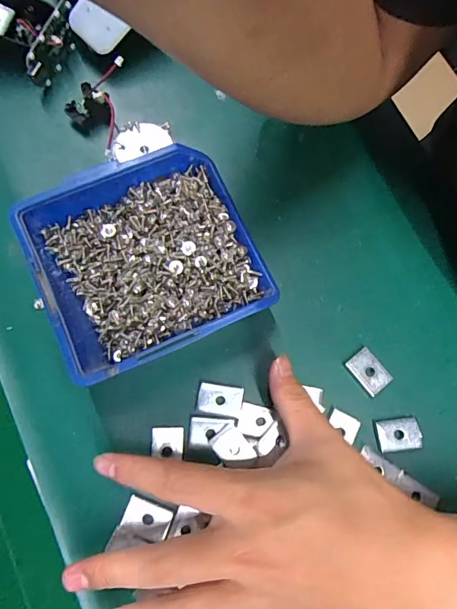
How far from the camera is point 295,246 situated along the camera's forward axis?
29.9 centimetres

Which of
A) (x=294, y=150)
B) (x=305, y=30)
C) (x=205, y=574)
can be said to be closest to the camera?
(x=305, y=30)

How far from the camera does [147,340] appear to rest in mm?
238

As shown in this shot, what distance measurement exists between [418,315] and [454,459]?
0.316 ft

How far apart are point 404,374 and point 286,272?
10.5 centimetres

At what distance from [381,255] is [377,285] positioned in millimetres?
22

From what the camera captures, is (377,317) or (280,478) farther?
(377,317)

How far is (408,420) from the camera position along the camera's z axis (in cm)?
26.9

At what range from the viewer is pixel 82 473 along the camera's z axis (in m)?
0.251

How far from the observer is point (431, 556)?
0.177 meters

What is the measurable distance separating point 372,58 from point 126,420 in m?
0.259

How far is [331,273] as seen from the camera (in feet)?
0.969

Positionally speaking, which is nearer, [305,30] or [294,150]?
[305,30]

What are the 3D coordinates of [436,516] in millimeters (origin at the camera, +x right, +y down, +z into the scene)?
(97, 98, 191)

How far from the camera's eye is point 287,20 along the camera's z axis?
0.163 m

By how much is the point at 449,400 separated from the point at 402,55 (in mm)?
217

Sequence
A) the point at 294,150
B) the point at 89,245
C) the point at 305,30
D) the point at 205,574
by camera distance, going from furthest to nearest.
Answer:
the point at 294,150, the point at 89,245, the point at 205,574, the point at 305,30

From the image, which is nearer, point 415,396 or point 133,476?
point 133,476

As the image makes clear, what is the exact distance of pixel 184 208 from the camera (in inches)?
10.00

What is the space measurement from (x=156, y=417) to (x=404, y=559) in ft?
0.509

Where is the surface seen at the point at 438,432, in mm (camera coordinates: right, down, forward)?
(138, 84, 269)

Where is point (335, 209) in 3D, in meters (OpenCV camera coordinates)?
(0.079, -0.071, 0.306)

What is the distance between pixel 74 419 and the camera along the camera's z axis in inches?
10.28
